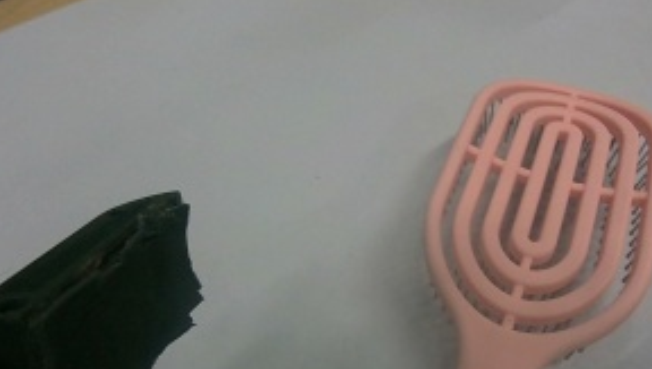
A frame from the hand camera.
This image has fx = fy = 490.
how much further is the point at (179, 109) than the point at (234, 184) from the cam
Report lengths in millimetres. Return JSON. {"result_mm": 41}
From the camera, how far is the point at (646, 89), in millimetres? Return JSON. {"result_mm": 224}
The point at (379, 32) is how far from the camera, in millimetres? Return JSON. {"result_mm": 289}
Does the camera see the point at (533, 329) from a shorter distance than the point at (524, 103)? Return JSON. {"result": true}
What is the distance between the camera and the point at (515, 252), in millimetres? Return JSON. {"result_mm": 155}
